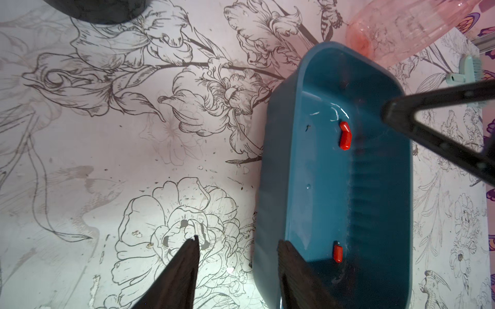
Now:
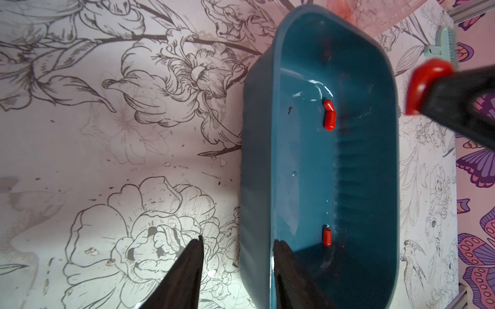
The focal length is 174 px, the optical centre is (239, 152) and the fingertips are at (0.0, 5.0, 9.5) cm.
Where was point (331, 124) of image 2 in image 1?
[346, 144]
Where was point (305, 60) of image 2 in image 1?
[325, 86]
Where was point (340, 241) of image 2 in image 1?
[351, 259]
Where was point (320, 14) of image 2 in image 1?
[337, 49]
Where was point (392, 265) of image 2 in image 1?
[405, 286]
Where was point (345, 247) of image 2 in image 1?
[356, 266]
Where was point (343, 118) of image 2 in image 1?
[358, 139]
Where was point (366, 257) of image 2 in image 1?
[378, 277]
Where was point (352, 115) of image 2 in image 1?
[367, 137]
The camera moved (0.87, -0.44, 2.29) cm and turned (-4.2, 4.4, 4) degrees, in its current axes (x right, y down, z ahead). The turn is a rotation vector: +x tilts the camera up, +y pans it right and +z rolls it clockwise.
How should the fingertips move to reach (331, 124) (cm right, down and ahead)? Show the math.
Match in image 1: (346, 144)
Lens distortion: small
With the camera's turn undone = (346, 144) rotated by (4.2, -4.4, -4) degrees = (328, 125)
Disparity in x = 328 - 331 = -3 px, too small to triangulate
Depth ≈ 21.4 cm
Right of the camera ≈ 11.4 cm
Down from the camera ≈ -3.2 cm
Offset = (right, down, depth) - fingertips = (11.4, -3.2, 21.4) - (0.0, 5.0, 9.5) = (11.4, -8.2, 11.9) cm
Is that point where the fingertips would close? no
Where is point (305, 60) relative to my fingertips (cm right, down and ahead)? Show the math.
Match in image 1: (325, 86)
Lens distortion: small
With the camera's turn undone = (325, 86) rotated by (4.2, -4.4, -4) degrees = (306, 68)
Disparity in y = 68 - 60 = 8 px, too small to triangulate
Depth ≈ 18.1 cm
Right of the camera ≈ 7.0 cm
Down from the camera ≈ -8.9 cm
Offset = (right, down, depth) - fingertips = (7.0, -8.9, 18.1) - (0.0, 5.0, 9.5) = (7.0, -13.9, 8.6) cm
Is that point where the fingertips would close? no
